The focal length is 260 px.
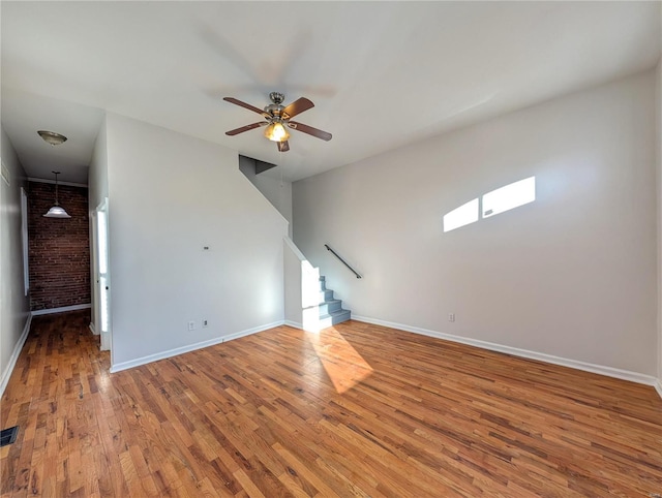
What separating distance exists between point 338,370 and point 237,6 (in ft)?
11.0

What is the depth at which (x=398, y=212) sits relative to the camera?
173 inches

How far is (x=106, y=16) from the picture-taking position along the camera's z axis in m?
1.82

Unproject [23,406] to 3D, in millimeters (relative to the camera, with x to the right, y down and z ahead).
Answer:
(-2787, 1428, 2357)

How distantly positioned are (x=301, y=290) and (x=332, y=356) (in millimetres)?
1487

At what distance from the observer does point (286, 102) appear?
9.50ft

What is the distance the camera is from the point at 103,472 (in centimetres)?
166

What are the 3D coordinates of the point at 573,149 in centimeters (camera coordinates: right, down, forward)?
(270, -111, 289)

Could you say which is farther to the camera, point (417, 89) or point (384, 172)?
point (384, 172)

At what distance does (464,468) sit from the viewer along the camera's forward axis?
1.64 metres

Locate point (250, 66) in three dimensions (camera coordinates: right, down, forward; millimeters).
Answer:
(-719, -1637, 2334)

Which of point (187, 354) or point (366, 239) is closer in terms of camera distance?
point (187, 354)

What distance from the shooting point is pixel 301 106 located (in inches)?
90.7

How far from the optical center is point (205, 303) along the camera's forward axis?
385 cm

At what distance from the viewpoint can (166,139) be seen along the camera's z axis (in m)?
3.50

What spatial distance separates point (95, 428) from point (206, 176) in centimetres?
310

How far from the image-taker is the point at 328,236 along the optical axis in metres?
5.55

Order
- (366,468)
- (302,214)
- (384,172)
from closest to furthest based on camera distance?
(366,468)
(384,172)
(302,214)

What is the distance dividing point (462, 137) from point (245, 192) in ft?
11.2

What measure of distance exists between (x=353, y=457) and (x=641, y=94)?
13.8ft

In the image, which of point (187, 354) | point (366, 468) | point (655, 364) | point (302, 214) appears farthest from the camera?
point (302, 214)

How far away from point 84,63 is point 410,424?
13.4ft
